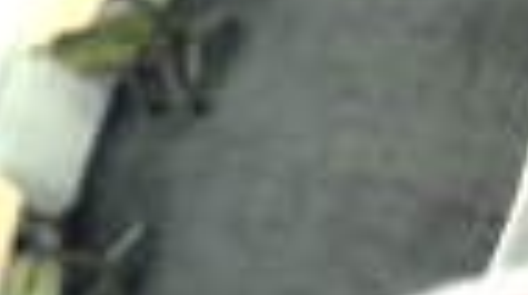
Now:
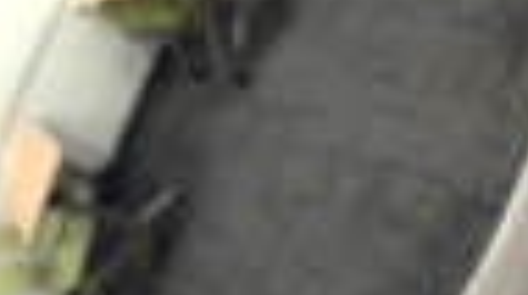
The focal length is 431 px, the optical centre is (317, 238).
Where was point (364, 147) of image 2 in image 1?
[326, 166]
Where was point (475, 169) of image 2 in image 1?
[445, 174]
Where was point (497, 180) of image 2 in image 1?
[471, 181]
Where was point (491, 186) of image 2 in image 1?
[466, 187]
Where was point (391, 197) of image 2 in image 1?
[363, 211]
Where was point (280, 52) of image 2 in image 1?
[237, 78]
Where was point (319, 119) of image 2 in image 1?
[280, 143]
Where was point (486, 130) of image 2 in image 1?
[452, 135]
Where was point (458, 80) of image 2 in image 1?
[413, 91]
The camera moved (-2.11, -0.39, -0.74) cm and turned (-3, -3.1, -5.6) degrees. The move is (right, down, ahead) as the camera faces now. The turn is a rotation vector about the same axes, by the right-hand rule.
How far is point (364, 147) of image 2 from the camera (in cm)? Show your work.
In image 1: (326, 166)
Lens distortion: small
Corrected for the turn = (326, 166) rotated by (3, 3.1, 5.6) degrees = (358, 145)
Disparity in x = 358 - 364 = -6 px, too small to triangulate
Depth ≈ 140.7 cm
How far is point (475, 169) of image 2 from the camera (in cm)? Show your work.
In image 1: (445, 174)
Lens distortion: too large to triangulate
Depth ≈ 117.3 cm
